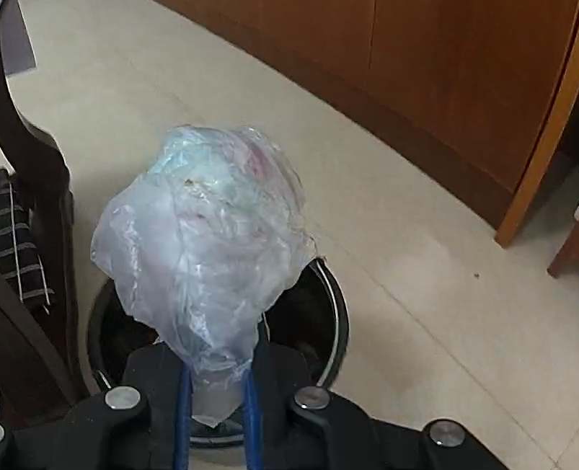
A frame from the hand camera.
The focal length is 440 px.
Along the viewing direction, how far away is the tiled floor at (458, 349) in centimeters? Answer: It's about 64.9cm away.
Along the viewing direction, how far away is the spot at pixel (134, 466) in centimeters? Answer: It's about 6.5cm away.
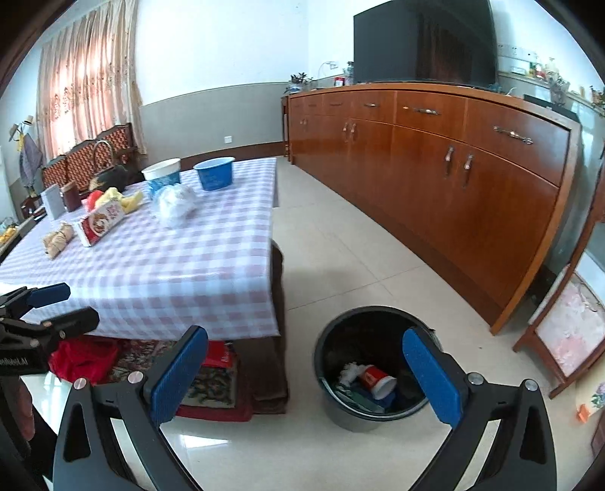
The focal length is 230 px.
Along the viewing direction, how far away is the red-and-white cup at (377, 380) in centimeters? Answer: It's about 48.9cm away.
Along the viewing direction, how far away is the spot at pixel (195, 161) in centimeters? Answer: It's about 240.5cm away.
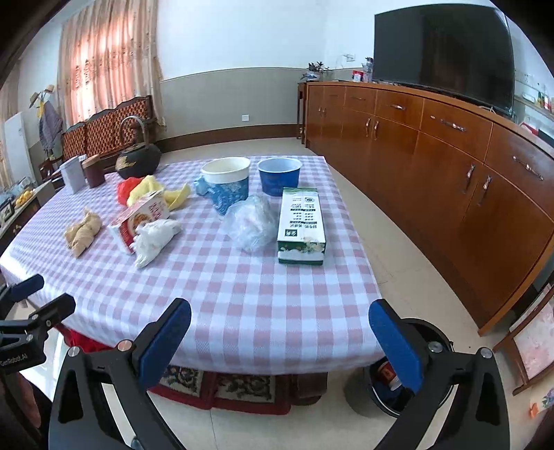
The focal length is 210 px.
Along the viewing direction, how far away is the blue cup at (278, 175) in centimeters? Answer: It's about 35.1cm away.
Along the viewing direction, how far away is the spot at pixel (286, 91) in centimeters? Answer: It's about 220.6cm away.
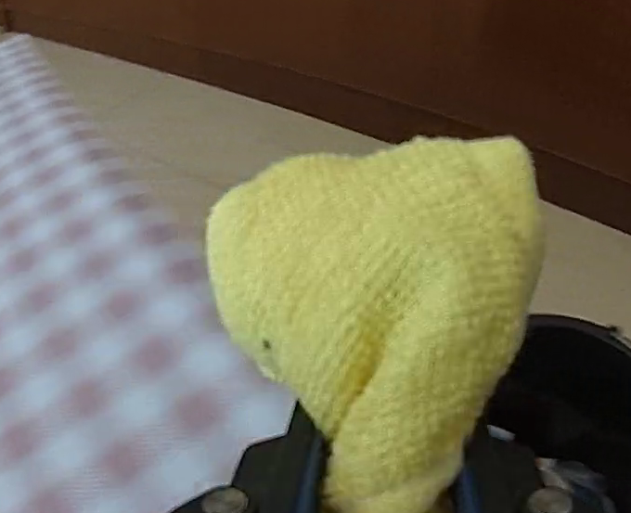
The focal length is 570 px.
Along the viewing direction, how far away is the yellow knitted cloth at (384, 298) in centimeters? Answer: It's about 9.0cm away.
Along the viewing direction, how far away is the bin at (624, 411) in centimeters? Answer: It's about 45.1cm away.
